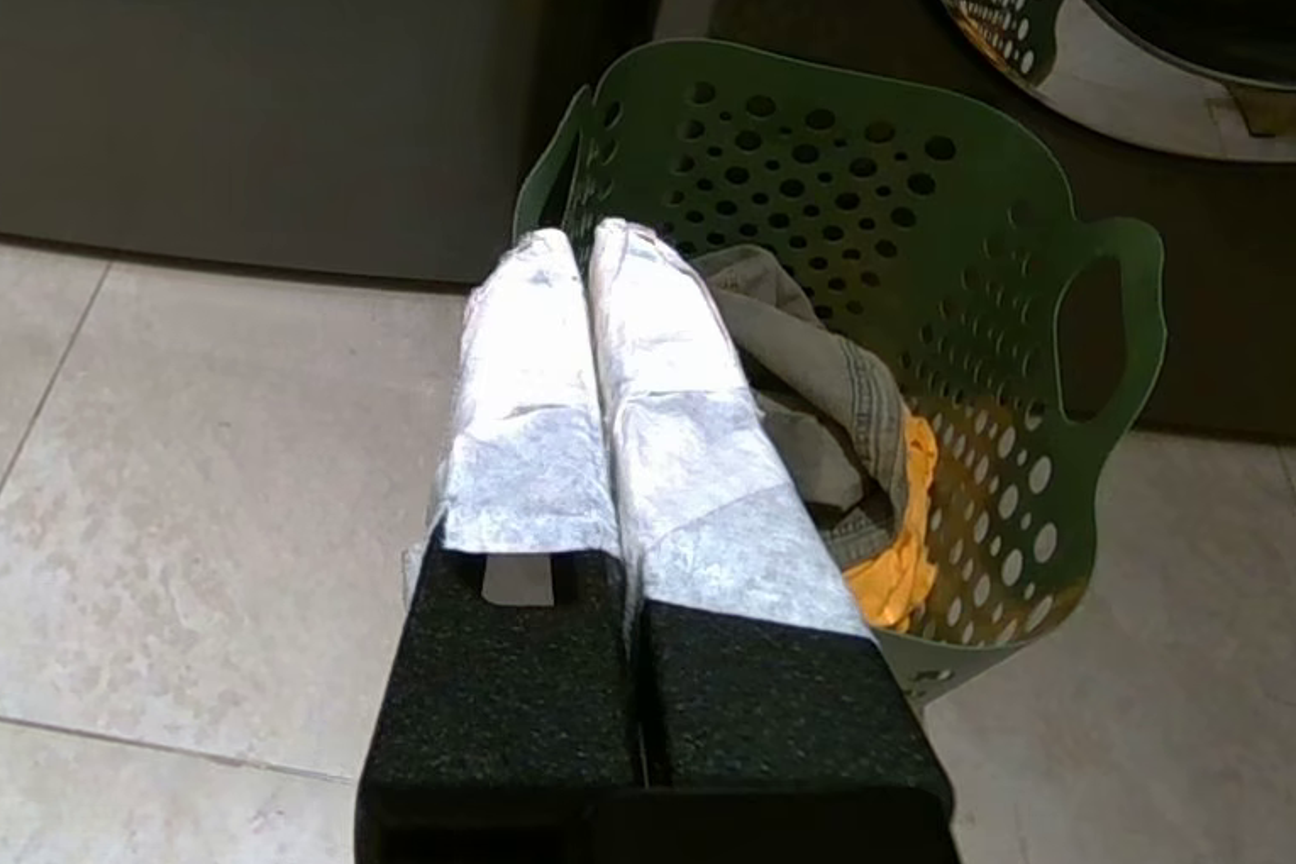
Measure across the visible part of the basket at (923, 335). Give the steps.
Actual size ≈ 37.0 cm
Edges: (676, 41), (1095, 540)
Apparent size = √((1095 − 676)² + (540 − 41)²) = 652 px
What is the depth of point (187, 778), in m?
0.680
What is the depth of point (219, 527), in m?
0.794
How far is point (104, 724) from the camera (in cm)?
69.7
